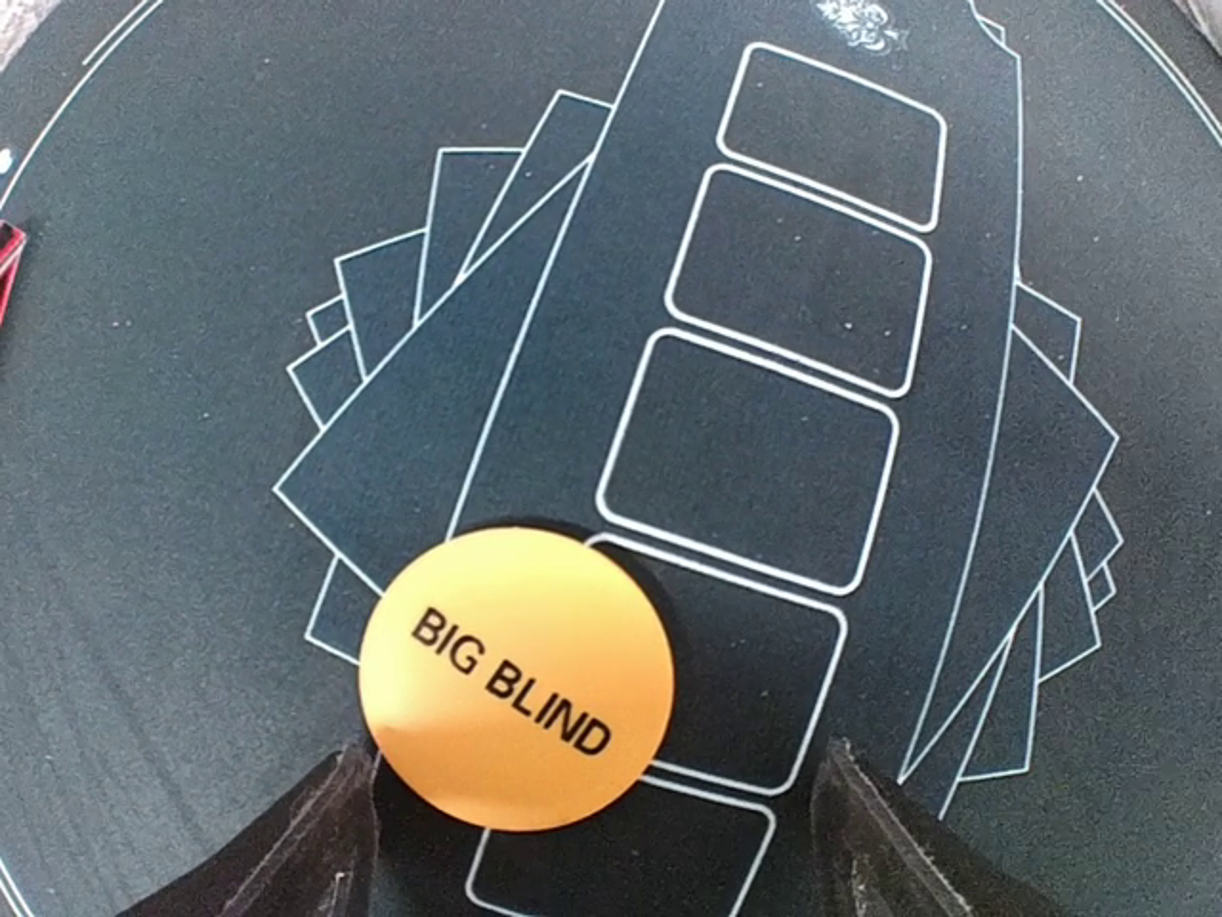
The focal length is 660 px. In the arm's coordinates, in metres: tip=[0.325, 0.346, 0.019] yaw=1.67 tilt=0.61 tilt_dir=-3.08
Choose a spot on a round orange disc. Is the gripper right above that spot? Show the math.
Round orange disc: pixel (520, 667)
Where the gripper would land: (596, 791)
Error right in the picture: about -0.011 m
Error up in the picture: about 0.020 m
Picture right, in the arm's axes = (cos(yaw), sin(yaw)) = (cos(1.67), sin(1.67)) = (-0.099, 0.995)
Picture up, in the arm's axes = (-sin(yaw), cos(yaw)) = (-0.995, -0.099)
Move = error right * picture right + error up * picture up = -0.011 * (-0.099, 0.995) + 0.020 * (-0.995, -0.099) = (-0.019, -0.013) m
Target = tip + move = (0.325, 0.346) + (-0.019, -0.013) = (0.306, 0.333) m
Distance to move = sqrt((-0.019)^2 + (-0.013)^2) = 0.023 m
Lined up (within 0.02 m)? 0.023 >= 0.02, so no
